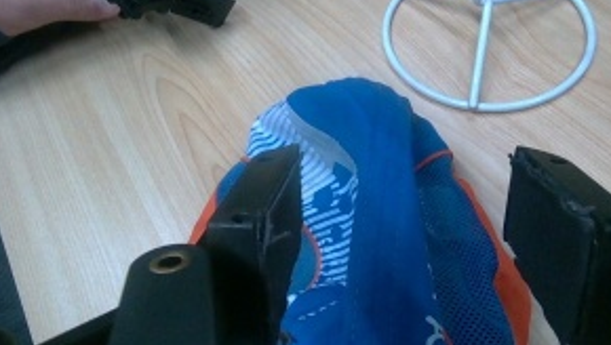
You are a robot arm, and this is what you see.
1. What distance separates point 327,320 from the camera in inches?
6.0
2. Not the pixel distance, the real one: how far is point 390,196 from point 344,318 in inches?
1.5
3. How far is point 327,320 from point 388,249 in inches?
1.4
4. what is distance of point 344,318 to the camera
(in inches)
5.1
